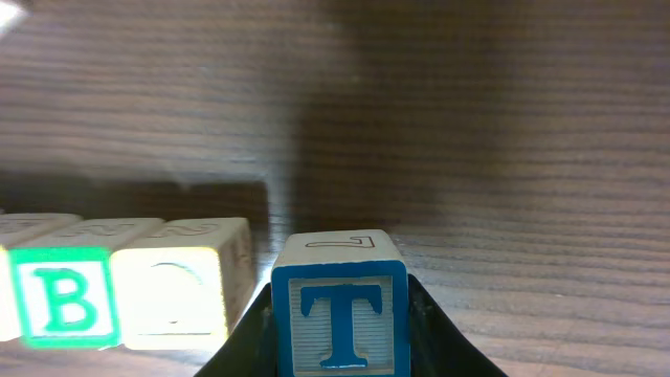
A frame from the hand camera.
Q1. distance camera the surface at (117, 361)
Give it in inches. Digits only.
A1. 5.2

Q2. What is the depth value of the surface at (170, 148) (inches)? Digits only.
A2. 4.6

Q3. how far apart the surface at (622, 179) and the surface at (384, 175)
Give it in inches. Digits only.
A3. 3.1

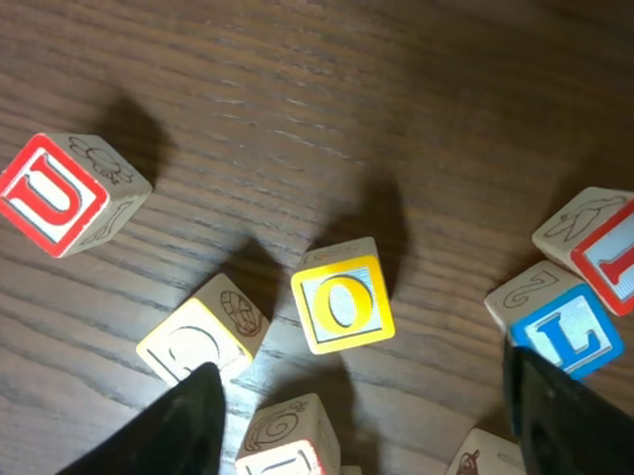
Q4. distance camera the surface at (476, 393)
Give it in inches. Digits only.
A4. 7.0

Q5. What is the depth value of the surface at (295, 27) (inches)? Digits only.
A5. 6.1

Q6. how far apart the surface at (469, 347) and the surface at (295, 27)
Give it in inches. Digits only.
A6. 5.6

